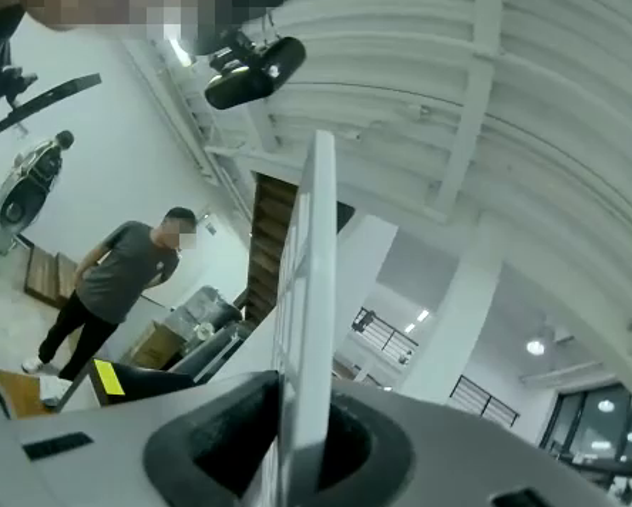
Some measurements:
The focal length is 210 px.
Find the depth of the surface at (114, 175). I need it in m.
around 2.084 m
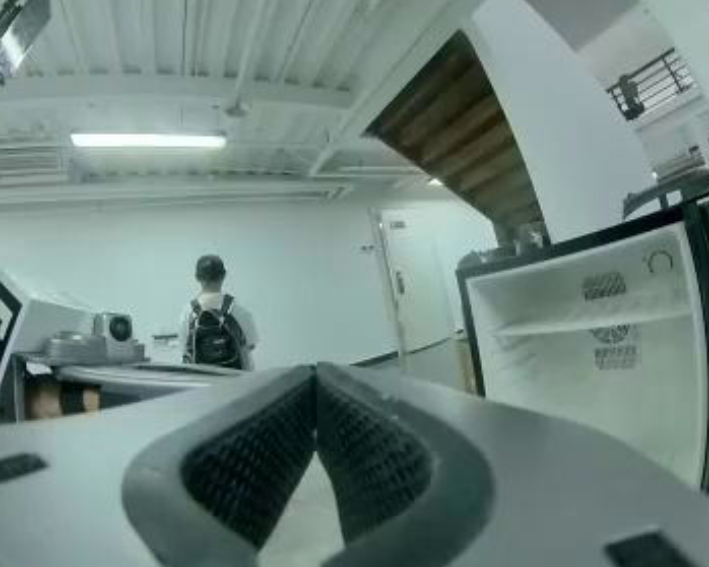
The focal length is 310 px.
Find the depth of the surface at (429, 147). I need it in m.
around 2.858 m
